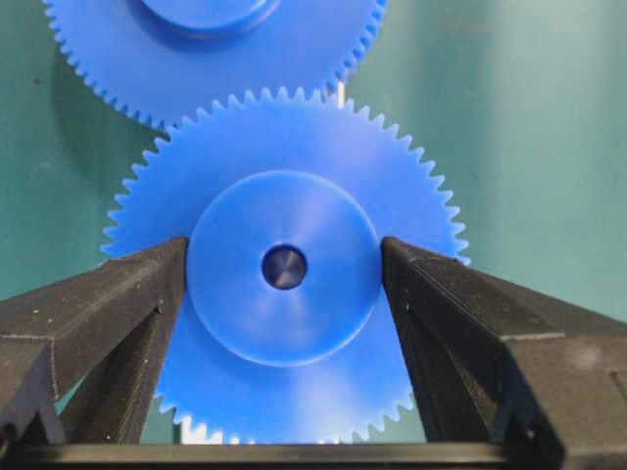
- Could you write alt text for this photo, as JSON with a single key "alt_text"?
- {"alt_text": "Close-up view of a blue gear between two dark gripper fingers, with part of another blue gear behind it on a green surface."}
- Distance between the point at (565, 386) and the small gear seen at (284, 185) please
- Straight line: 9.4 centimetres.
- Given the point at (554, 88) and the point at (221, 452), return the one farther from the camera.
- The point at (554, 88) is further.
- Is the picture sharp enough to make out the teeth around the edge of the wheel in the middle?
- Yes, the individual teeth around its edge can be made out.
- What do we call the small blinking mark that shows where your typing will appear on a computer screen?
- The cursor
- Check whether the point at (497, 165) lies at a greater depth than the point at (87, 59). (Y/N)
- Y
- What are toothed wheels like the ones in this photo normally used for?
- They mesh with other toothed parts to pass on turning motion.
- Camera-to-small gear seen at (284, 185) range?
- Depth: 15.8 centimetres.
